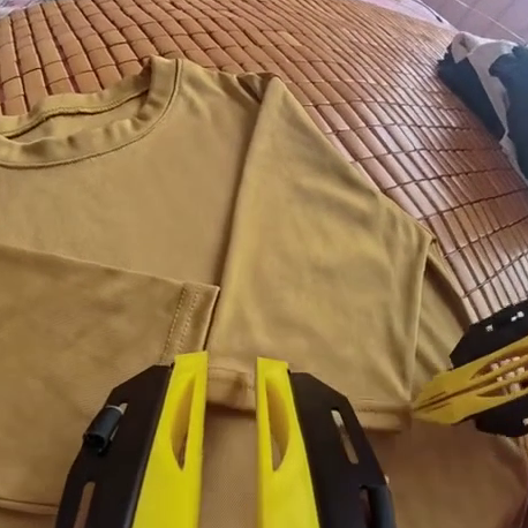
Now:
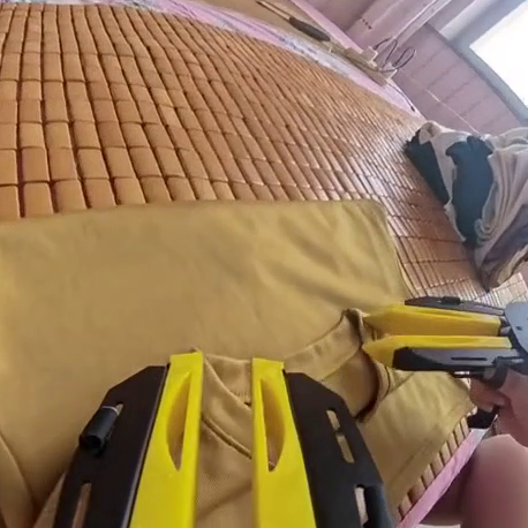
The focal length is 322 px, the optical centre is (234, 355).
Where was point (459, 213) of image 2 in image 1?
[519, 149]
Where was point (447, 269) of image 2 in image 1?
[512, 237]
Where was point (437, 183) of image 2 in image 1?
[486, 113]
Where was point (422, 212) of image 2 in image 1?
[472, 159]
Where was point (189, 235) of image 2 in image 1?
[97, 340]
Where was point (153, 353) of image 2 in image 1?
hidden
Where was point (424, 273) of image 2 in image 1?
[481, 257]
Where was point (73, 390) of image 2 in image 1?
out of view
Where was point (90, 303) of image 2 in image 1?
out of view
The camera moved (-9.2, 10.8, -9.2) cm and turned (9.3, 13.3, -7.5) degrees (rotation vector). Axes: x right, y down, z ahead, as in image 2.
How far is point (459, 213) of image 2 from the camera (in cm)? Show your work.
In image 1: (519, 149)
Lens distortion: too large to triangulate
Depth ≈ 61.4 cm
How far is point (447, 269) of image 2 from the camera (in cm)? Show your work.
In image 1: (512, 237)
Lens distortion: too large to triangulate
Depth ≈ 52.8 cm
